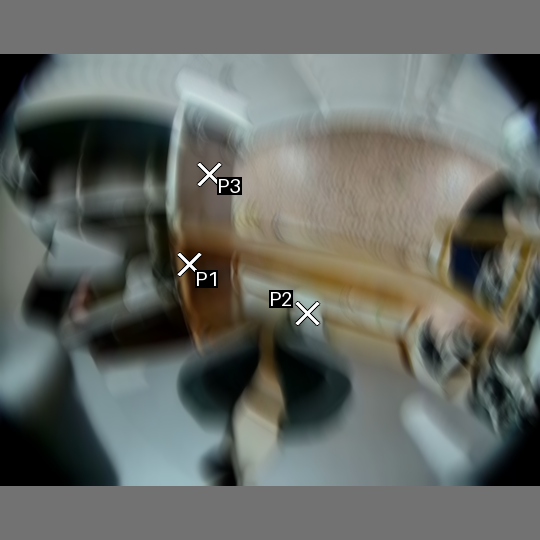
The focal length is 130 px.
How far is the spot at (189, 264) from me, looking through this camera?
456 mm
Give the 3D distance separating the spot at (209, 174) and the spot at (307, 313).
575 mm
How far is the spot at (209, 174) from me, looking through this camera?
395 mm
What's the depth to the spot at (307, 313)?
369 mm
